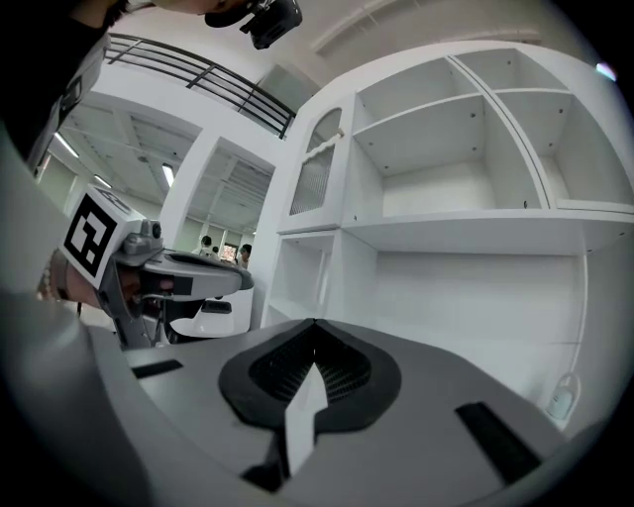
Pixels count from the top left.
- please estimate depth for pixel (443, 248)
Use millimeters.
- Depth: 320 millimeters.
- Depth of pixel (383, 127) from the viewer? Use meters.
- Maybe 0.341 meters.
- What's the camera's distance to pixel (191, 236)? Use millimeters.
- About 4847 millimeters from the camera.
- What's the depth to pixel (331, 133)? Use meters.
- I'd say 0.476 meters.
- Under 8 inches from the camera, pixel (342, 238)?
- No
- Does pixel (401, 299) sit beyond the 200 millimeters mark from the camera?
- Yes
